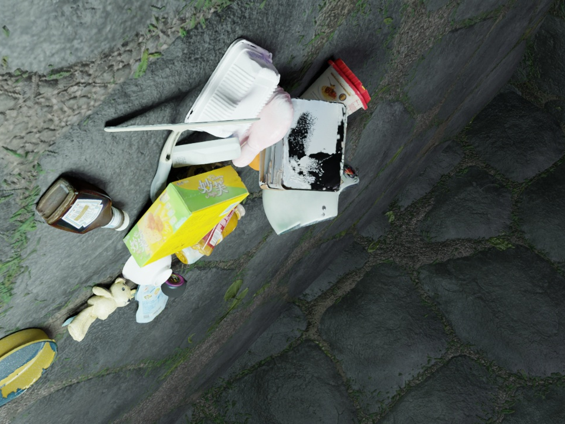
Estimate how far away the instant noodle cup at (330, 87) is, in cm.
117.6
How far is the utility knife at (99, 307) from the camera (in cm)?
116.8
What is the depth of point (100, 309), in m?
1.067
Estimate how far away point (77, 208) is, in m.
0.827
